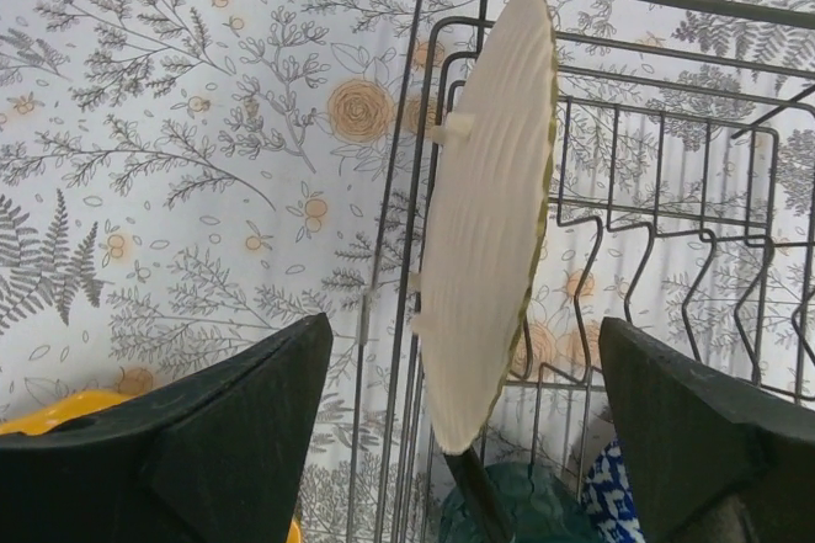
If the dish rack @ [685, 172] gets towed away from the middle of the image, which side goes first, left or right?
Right
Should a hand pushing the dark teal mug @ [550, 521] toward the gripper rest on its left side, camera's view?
No
